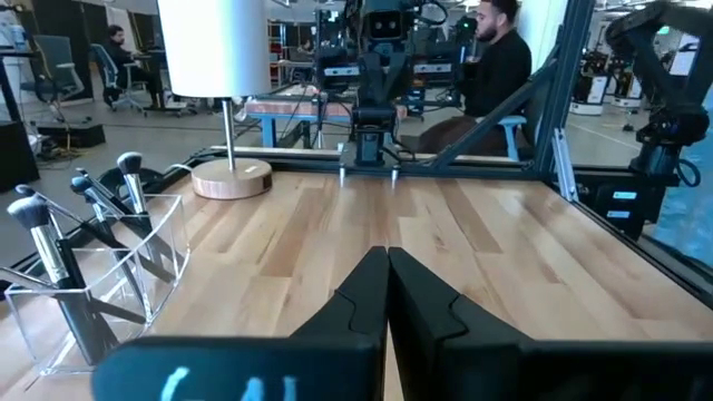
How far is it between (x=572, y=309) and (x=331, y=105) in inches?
60.14

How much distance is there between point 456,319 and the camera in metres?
0.07

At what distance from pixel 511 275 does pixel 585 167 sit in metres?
0.50

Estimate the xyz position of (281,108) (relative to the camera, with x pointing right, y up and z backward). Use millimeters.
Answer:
(-372, 458, -1724)

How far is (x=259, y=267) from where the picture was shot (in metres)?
0.42

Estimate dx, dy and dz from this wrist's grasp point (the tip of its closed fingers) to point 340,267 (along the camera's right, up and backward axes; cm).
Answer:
(-3.2, -5.6, -32.0)

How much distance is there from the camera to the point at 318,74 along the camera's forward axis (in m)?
0.50

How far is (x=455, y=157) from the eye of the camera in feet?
2.44

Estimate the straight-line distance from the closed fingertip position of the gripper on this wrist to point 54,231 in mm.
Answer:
307

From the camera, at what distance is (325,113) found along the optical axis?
68.80 inches

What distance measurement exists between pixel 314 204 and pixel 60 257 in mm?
359

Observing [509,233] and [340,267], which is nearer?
[340,267]

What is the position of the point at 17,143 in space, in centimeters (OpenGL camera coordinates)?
(-275.9, 49.5, -288.6)

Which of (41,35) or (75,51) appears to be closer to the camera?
(41,35)

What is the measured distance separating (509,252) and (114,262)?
0.45 m

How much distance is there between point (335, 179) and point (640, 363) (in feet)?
2.26

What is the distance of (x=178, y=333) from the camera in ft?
1.05

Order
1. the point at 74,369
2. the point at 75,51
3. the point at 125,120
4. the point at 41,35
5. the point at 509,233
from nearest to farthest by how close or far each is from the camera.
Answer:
the point at 74,369, the point at 509,233, the point at 41,35, the point at 75,51, the point at 125,120

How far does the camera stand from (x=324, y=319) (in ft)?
0.21

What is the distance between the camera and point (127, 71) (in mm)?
4317

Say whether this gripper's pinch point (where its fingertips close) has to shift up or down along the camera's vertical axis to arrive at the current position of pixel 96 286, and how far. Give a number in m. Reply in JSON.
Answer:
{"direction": "down", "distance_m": 0.047}

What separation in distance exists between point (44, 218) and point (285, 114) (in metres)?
1.54

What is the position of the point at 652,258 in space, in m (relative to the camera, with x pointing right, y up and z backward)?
(0.379, -0.071, -0.462)

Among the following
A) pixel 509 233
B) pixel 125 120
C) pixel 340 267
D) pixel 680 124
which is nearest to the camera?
pixel 340 267

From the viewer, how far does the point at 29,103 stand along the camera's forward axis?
3686 mm

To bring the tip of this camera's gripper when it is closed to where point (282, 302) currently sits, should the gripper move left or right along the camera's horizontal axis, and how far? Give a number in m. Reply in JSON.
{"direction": "left", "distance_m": 0.088}

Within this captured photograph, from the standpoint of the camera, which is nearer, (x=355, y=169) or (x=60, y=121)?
(x=355, y=169)
